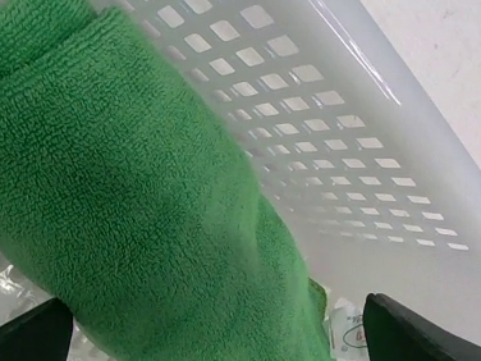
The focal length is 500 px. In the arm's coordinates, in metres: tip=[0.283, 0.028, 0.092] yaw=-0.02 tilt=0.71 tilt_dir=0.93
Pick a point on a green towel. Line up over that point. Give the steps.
Green towel: at (35, 123)
Where the gripper would land: (215, 297)
Error right in the image ≈ -0.045 m
Error up in the image ≈ 0.054 m
Image right, in the arm's axes = (cos(yaw), sin(yaw)) = (cos(-0.02), sin(-0.02)) = (1.000, -0.020)
Image up, in the arm's axes = (-sin(yaw), cos(yaw)) = (0.020, 1.000)
Move = error right × image right + error up × image up = -0.045 × (1.000, -0.020) + 0.054 × (0.020, 1.000) = (-0.044, 0.055) m
Goal = tip + move = (0.283, 0.028) + (-0.044, 0.055) = (0.239, 0.083) m
Length of the move = √((-0.044)² + 0.055²) = 0.070 m
Lined up before moving (within 0.02 m)? 0.070 ≥ 0.02, so no
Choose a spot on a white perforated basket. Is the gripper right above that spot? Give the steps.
White perforated basket: at (386, 204)
Where the gripper would land: (215, 297)
Error right in the image ≈ 0.072 m
Error up in the image ≈ 0.020 m
Image right, in the arm's axes = (cos(yaw), sin(yaw)) = (cos(-0.02), sin(-0.02)) = (1.000, -0.020)
Image up, in the arm's axes = (-sin(yaw), cos(yaw)) = (0.020, 1.000)
Move = error right × image right + error up × image up = 0.072 × (1.000, -0.020) + 0.020 × (0.020, 1.000) = (0.072, 0.019) m
Goal = tip + move = (0.283, 0.028) + (0.072, 0.019) = (0.355, 0.047) m
Length of the move = √(0.072² + 0.019²) = 0.074 m
Lined up (within 0.02 m)? 0.074 ≥ 0.02, so no
